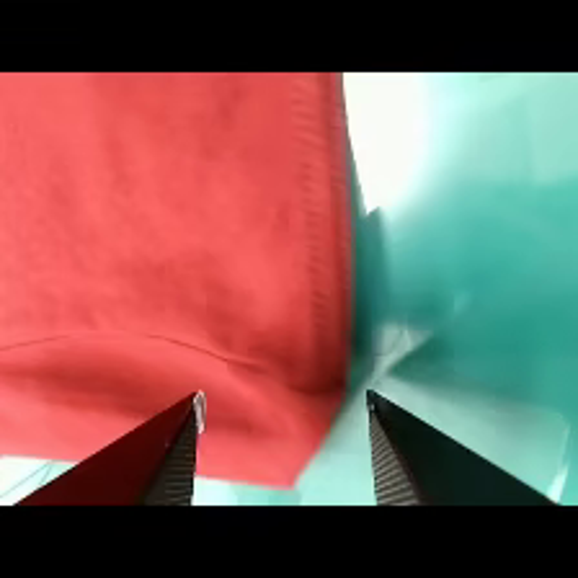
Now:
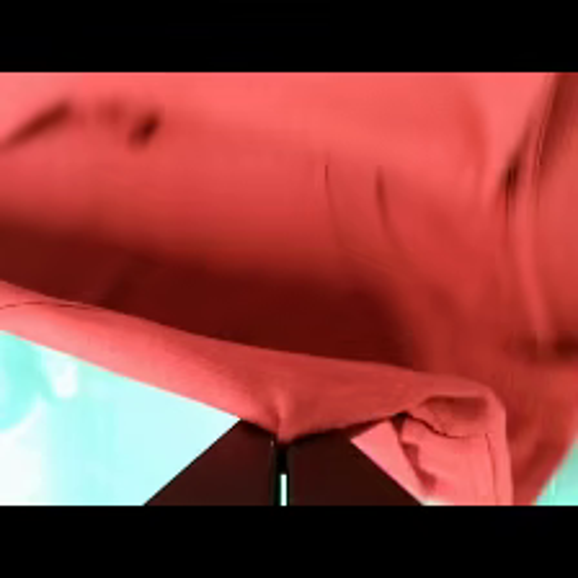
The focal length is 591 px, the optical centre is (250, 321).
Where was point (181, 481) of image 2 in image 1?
on the gripper
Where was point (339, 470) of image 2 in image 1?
on the gripper
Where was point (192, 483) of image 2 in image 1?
on the gripper
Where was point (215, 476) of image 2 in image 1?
on the gripper
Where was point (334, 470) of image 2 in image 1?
on the gripper
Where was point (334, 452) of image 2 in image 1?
on the gripper
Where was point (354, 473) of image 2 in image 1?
on the gripper
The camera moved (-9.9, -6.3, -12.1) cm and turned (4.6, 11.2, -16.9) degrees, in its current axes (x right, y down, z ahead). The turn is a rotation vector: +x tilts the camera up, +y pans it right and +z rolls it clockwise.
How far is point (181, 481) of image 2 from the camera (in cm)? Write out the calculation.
In image 1: it moves with the camera, so can't triangulate
Depth by eye ≈ 11.2 cm
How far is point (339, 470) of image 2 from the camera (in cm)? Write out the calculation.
In image 1: it moves with the camera, so can't triangulate
Depth by eye ≈ 11.7 cm
